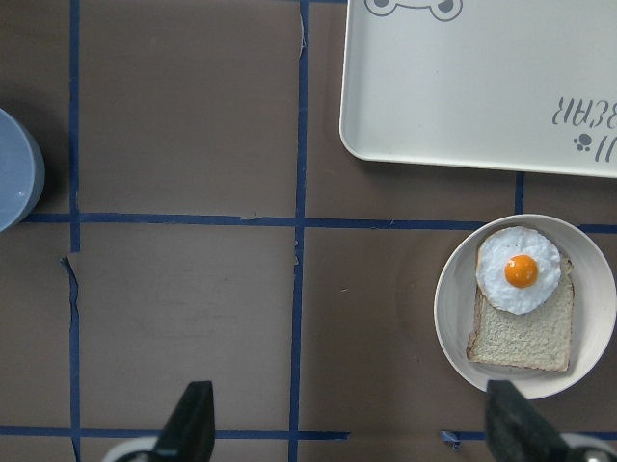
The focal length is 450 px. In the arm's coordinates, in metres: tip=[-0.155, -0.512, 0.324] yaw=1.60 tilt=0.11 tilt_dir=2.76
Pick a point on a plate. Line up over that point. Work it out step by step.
Plate: at (592, 274)
Where the gripper would land: (312, 281)
Error right in the picture ≈ 0.297 m
Error up in the picture ≈ 0.000 m
Picture right, in the arm's axes = (cos(yaw), sin(yaw)) = (cos(1.60), sin(1.60)) = (-0.029, 1.000)
Picture up, in the arm's axes = (-sin(yaw), cos(yaw)) = (-1.000, -0.029)
Move = error right × picture right + error up × picture up = 0.297 × (-0.029, 1.000) + 0.000 × (-1.000, -0.029) = (-0.009, 0.297) m
Target = tip + move = (-0.155, -0.512) + (-0.009, 0.297) = (-0.164, -0.215) m
Length of the move = √((-0.009)² + 0.297²) = 0.297 m
Lined up before moving (within 0.02 m)? 0.297 ≥ 0.02, so no
